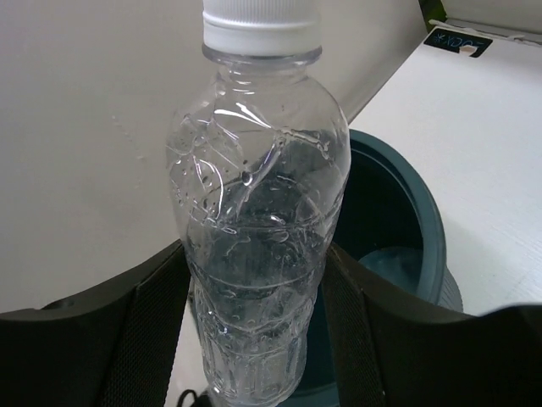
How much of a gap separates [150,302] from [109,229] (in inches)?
20.86

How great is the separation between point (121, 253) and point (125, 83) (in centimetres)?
31.0

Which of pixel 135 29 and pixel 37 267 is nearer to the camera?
pixel 135 29

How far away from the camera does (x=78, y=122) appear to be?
447 millimetres

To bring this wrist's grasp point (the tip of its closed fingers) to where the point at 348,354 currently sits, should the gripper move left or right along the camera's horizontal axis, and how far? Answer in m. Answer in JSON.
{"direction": "right", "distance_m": 0.030}

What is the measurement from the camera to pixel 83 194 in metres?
0.509

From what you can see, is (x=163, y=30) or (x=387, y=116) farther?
(x=387, y=116)

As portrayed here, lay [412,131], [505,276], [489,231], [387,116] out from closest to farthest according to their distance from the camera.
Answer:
[505,276] < [489,231] < [412,131] < [387,116]

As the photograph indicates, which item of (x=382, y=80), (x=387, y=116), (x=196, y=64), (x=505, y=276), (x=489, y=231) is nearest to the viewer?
(x=505, y=276)

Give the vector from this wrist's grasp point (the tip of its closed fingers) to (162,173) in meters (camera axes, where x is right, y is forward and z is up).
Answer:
(-0.175, 0.401, 0.075)

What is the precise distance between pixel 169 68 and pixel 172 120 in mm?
77

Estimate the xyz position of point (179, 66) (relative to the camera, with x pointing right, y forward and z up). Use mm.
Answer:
(-129, 463, 199)

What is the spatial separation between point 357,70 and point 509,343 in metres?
0.633

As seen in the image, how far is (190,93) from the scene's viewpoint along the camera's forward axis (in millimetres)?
492

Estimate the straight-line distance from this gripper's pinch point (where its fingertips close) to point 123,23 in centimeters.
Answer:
39.5

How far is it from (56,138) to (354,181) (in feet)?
1.300

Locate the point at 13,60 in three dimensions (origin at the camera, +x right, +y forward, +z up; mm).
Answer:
(-294, 376, 169)

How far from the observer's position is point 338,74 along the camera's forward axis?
585 mm

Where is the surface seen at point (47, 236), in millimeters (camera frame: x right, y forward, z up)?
(-353, 519, -43)

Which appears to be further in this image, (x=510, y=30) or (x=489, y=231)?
(x=510, y=30)

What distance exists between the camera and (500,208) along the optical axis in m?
0.408

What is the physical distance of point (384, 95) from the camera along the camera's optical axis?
592 mm

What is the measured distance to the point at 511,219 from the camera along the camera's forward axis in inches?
15.59

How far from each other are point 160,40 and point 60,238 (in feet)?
1.140

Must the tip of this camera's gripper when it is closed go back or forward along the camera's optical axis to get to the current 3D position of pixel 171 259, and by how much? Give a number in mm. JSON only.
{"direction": "back", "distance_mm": 32}

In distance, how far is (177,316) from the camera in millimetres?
125

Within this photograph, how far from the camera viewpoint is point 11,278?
530 millimetres
